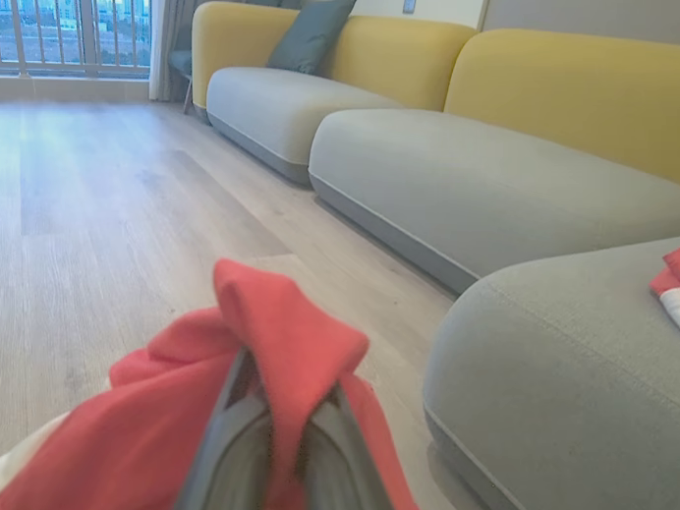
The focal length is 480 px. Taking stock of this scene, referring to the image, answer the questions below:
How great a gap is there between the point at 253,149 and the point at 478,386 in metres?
1.909

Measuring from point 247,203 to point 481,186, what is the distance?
0.919 metres

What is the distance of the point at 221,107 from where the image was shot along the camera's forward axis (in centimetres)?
263.8

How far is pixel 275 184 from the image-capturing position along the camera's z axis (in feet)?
6.759

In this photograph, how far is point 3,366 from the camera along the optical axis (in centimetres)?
84.1

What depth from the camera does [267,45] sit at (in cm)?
291.6

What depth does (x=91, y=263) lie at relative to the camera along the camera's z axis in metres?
1.241

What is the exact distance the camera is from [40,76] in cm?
333.3

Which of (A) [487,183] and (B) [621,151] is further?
(B) [621,151]

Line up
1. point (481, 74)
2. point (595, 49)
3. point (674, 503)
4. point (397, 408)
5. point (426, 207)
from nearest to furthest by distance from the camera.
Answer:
point (674, 503), point (397, 408), point (426, 207), point (595, 49), point (481, 74)

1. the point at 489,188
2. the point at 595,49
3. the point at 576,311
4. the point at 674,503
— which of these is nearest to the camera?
the point at 674,503

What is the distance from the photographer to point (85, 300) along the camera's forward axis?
1081mm

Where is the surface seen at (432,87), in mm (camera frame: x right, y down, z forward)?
(394, -724, 2156)

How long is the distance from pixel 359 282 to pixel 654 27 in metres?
1.320

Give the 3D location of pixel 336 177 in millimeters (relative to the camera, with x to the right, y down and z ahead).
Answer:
(-18, -275, 1730)

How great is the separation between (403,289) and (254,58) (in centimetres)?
215.2

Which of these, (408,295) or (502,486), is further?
(408,295)

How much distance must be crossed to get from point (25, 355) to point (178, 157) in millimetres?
1537

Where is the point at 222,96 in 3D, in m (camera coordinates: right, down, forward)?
(-0.644, -0.860, 2.596)

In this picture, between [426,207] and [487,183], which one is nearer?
[487,183]

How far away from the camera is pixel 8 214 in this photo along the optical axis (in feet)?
4.725

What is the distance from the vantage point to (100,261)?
125.8 centimetres

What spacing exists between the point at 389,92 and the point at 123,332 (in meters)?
1.794
